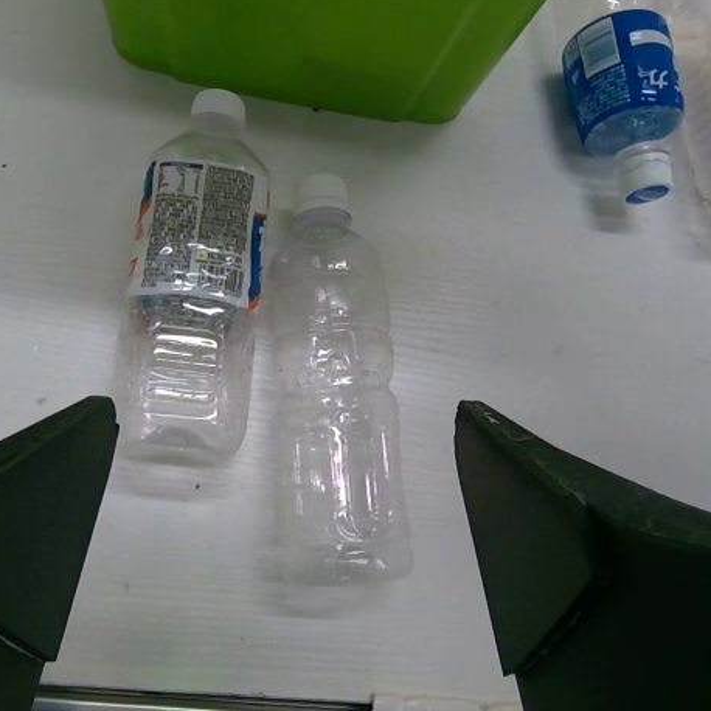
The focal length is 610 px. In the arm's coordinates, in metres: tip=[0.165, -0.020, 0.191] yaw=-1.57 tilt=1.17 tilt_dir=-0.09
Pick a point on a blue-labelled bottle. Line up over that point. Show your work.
Blue-labelled bottle: pixel (620, 70)
Where the gripper would land: (227, 469)
Error right in the image ≈ 0.230 m
Error up in the image ≈ 0.244 m
Image right, in the arm's axes = (cos(yaw), sin(yaw)) = (cos(-1.57), sin(-1.57)) = (0.001, -1.000)
Image up, in the arm's axes = (-sin(yaw), cos(yaw)) = (1.000, 0.001)
Move = error right × image right + error up × image up = 0.230 × (0.001, -1.000) + 0.244 × (1.000, 0.001) = (0.244, -0.230) m
Goal = tip + move = (0.165, -0.020) + (0.244, -0.230) = (0.409, -0.250) m
Distance to move = √(0.244² + (-0.230)²) = 0.335 m
Lined up already (within 0.02 m)? 0.335 ≥ 0.02, so no
